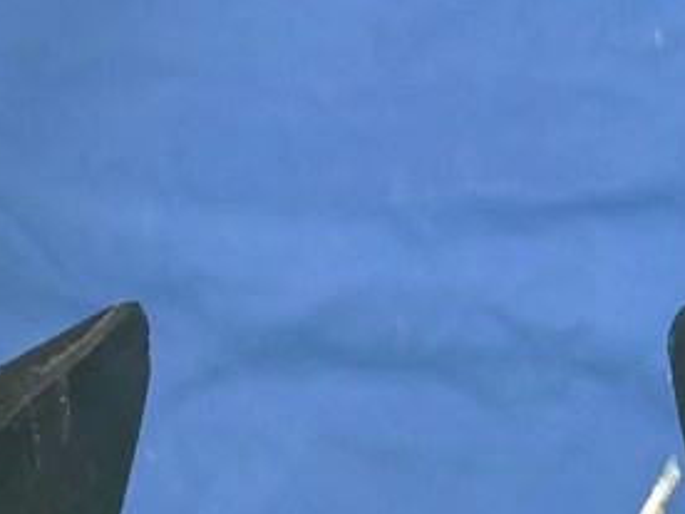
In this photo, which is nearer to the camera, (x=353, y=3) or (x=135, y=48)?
(x=353, y=3)

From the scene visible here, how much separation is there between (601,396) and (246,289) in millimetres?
161

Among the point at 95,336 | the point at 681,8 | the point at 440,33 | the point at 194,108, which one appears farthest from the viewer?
the point at 194,108

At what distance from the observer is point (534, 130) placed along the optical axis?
410 millimetres

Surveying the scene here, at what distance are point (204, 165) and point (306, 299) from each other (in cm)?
7.8

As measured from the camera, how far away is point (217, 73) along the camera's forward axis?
450mm

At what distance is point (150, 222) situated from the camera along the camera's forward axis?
1.495ft

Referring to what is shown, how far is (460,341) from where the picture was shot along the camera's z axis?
1.365 feet

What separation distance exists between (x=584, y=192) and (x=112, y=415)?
11.87 inches

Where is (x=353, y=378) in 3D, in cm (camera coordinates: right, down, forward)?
(0.5, 5.3, 42.9)

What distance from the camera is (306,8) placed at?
43.9 centimetres

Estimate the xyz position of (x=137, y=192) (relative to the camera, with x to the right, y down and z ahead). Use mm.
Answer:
(-94, -30, 458)

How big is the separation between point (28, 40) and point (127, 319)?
0.371m

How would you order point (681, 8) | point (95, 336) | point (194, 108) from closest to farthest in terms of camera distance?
point (95, 336) → point (681, 8) → point (194, 108)

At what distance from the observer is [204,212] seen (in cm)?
44.9

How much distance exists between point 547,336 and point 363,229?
91 mm

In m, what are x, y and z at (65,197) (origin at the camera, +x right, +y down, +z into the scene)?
(-0.129, -0.028, 0.468)

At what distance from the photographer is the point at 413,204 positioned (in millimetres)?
423

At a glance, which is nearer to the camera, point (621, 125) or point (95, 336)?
point (95, 336)

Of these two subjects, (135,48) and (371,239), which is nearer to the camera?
(371,239)

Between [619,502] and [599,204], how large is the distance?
123mm

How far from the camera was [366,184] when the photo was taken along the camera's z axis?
429 millimetres

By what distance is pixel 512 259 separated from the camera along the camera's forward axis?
410mm
